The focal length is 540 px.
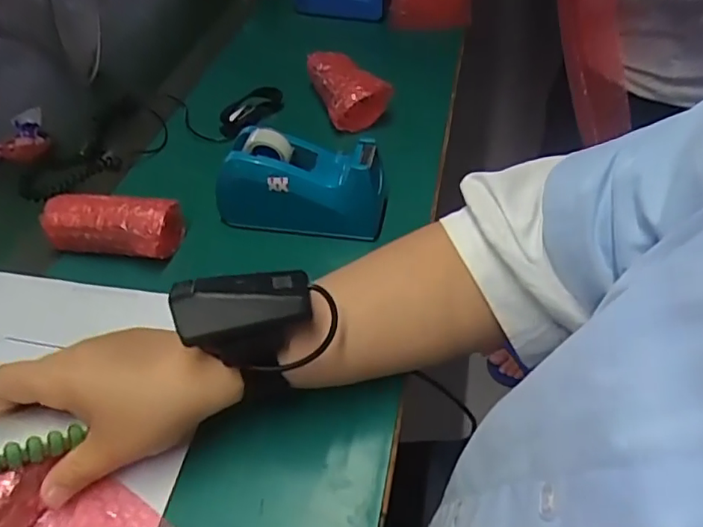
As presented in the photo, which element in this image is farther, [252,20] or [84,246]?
[252,20]

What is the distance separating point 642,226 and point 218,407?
244 mm

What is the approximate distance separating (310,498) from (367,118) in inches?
15.21

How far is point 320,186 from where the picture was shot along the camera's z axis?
44.3 centimetres

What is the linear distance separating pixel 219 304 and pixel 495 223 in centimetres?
16.2

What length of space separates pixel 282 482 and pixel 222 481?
38 millimetres

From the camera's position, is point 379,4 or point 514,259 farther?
point 379,4

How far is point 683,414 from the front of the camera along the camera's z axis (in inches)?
6.49

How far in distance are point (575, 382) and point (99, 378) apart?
24.1 centimetres

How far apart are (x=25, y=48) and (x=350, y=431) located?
1.904 ft

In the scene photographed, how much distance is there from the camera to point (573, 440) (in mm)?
196

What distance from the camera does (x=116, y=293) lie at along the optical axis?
16.96 inches

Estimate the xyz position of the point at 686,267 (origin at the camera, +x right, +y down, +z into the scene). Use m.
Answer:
(0.117, 0.001, 0.185)

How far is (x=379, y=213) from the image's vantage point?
462 mm

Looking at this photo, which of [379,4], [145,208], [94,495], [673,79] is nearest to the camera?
[94,495]

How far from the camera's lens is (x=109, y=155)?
548 mm

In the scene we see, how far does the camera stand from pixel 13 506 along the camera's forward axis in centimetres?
29.9

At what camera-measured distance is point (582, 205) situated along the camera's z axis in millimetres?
277

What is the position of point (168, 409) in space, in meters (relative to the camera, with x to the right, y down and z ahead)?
(-0.100, 0.080, 0.301)

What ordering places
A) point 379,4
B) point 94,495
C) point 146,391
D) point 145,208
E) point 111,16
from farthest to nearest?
1. point 111,16
2. point 379,4
3. point 145,208
4. point 94,495
5. point 146,391

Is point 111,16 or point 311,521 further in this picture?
point 111,16

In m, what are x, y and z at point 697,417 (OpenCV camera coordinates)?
(0.105, 0.047, 0.161)

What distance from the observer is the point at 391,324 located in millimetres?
313
